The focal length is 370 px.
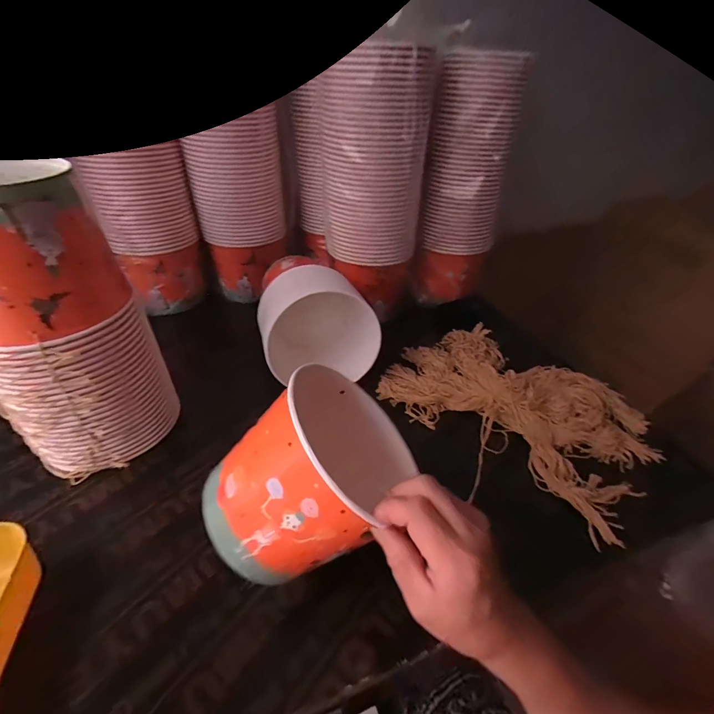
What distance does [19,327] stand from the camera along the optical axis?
1.105 ft

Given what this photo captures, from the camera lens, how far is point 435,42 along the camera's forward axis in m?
0.562

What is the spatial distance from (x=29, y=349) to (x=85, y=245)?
0.111 metres

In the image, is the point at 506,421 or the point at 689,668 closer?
the point at 506,421

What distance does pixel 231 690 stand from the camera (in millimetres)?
295

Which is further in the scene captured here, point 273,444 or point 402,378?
point 402,378

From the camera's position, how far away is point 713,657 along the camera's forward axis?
1.975ft

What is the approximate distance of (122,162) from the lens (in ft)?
1.925

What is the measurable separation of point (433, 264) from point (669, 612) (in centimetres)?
71.8

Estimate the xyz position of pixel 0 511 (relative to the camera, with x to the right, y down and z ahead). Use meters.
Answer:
(-0.388, 0.168, 0.403)

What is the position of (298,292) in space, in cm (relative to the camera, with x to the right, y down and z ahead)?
(-7.9, -8.6, 49.7)

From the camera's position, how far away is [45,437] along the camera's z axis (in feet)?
1.348

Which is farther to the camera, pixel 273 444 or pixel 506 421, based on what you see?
pixel 506 421

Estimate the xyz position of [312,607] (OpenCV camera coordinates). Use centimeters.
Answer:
(-3.9, 22.4, 33.2)

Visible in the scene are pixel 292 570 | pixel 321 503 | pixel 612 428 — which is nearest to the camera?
pixel 321 503

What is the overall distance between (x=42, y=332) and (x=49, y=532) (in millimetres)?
208

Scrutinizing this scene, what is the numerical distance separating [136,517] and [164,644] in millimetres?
133

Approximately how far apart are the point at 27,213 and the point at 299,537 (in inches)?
13.58

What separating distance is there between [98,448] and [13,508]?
0.335ft

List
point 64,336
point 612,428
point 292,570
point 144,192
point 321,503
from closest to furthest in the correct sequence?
point 321,503
point 292,570
point 64,336
point 612,428
point 144,192

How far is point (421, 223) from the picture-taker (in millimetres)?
692

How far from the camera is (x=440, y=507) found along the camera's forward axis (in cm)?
25.4

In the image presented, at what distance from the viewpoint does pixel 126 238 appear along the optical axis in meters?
0.633
